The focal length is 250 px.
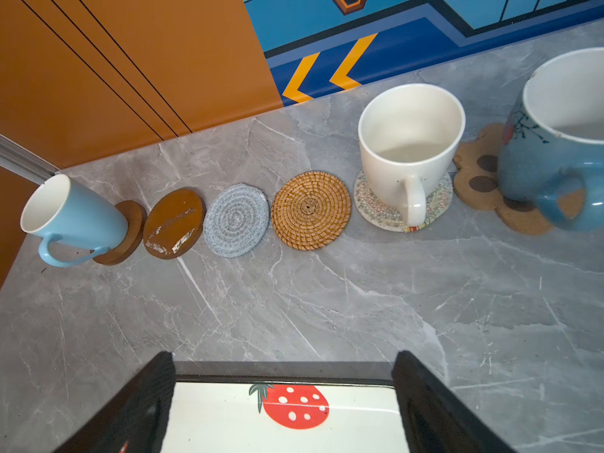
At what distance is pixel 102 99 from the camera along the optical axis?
0.435 m

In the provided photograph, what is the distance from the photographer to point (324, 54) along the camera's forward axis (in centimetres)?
38.3

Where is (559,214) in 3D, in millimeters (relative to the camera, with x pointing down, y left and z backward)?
(-9, -208, -220)

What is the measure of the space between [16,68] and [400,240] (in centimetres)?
63.2

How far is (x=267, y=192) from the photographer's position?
370mm

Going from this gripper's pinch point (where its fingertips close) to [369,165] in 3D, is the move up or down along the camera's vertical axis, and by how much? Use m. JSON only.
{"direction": "up", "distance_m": 0.099}

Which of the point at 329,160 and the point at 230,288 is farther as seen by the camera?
the point at 329,160

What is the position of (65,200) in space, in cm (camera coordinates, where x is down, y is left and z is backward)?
(-3.1, 30.4, -30.8)

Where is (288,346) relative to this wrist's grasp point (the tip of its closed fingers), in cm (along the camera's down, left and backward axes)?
(7.4, 0.9, -18.5)

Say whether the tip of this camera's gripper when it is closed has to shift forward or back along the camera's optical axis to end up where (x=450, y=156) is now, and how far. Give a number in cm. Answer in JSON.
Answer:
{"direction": "forward", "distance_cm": 11.3}

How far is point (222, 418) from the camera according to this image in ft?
0.874

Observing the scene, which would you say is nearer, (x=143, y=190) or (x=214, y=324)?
(x=214, y=324)

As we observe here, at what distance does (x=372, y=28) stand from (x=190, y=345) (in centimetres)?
46.3

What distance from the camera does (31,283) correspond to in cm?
43.9

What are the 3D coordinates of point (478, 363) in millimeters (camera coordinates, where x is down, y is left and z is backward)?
(111, -152, -234)

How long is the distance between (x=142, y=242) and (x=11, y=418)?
28.0 centimetres

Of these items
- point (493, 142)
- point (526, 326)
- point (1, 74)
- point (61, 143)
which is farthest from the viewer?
point (61, 143)

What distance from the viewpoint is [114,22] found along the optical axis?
332 millimetres

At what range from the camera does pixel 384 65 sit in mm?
401

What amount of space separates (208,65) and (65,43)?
209 mm

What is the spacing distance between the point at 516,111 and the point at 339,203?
0.178 meters

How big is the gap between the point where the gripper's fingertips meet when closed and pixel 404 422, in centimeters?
4.4

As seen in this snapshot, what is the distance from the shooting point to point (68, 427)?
1.026ft

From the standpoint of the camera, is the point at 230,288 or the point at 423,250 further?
the point at 230,288

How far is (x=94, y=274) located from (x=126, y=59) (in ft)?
1.075

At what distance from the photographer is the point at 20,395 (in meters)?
0.351

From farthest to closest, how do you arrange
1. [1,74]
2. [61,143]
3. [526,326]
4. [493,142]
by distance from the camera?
1. [61,143]
2. [1,74]
3. [493,142]
4. [526,326]
